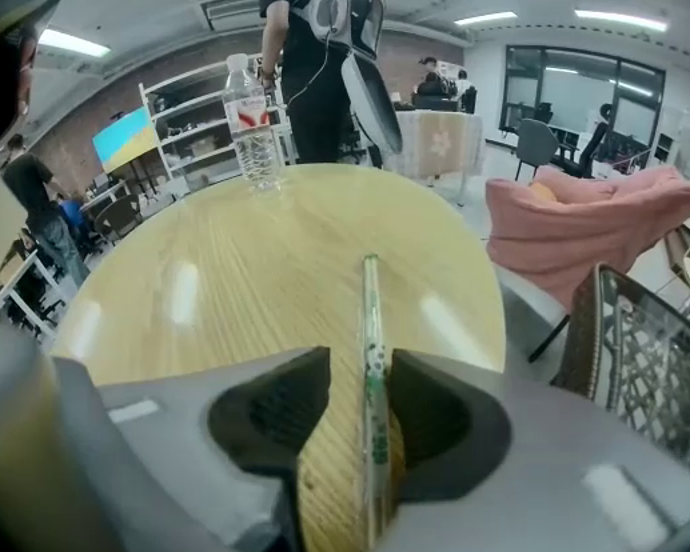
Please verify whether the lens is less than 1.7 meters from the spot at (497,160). No
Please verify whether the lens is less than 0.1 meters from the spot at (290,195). No
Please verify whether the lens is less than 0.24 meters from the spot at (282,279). Yes
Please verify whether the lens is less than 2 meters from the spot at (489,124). No
